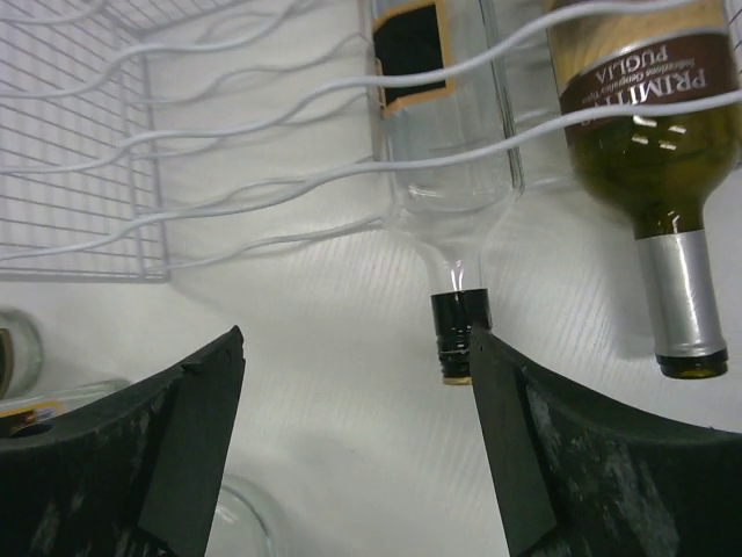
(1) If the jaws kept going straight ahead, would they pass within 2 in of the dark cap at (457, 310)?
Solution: No
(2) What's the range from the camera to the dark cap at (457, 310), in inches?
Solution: 8.9
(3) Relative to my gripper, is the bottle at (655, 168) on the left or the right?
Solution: right
